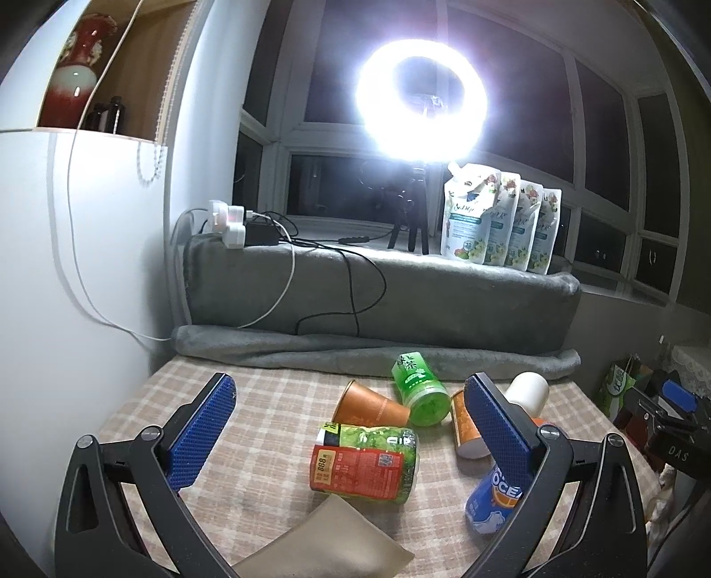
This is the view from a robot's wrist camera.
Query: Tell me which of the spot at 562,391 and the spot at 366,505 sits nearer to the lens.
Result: The spot at 366,505.
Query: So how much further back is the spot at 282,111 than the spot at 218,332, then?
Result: 530 mm.
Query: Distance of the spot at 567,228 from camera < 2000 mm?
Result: Yes.
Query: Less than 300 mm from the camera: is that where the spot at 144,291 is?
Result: No.
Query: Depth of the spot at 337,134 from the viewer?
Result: 1037 mm.
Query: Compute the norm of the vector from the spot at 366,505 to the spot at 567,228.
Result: 1640 mm.
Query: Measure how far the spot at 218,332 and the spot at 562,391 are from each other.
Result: 677 mm.
